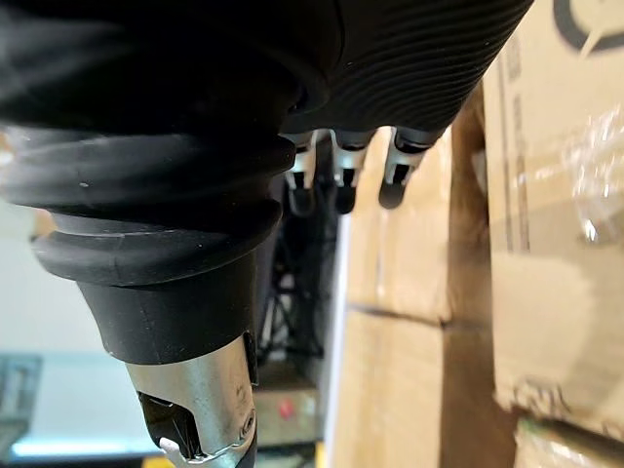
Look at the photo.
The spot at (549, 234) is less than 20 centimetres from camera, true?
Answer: yes
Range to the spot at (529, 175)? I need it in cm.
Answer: 14.2
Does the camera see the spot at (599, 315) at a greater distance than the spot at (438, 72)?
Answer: yes
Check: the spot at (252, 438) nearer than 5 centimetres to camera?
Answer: no
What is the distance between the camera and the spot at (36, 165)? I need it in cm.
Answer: 4.5
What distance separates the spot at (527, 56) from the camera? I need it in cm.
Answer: 15.0
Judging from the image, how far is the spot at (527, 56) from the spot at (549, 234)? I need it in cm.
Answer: 9.6
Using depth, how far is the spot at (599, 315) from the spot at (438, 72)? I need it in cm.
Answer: 11.3
